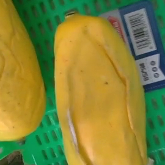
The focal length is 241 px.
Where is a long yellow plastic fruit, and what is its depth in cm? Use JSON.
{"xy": [99, 121], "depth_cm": 11.3}
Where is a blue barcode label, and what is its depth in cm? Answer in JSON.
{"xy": [142, 42], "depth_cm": 14.6}
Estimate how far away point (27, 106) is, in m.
0.126
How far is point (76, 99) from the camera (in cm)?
11.3
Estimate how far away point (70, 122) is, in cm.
11.5
